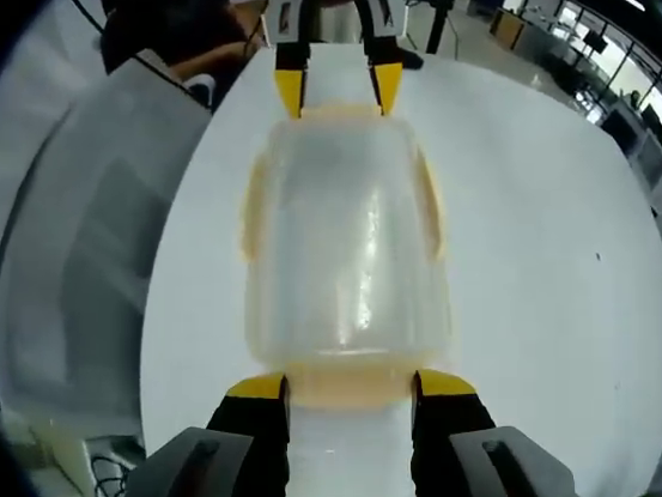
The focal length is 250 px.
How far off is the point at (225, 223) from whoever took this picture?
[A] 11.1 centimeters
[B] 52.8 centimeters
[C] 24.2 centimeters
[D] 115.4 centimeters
C
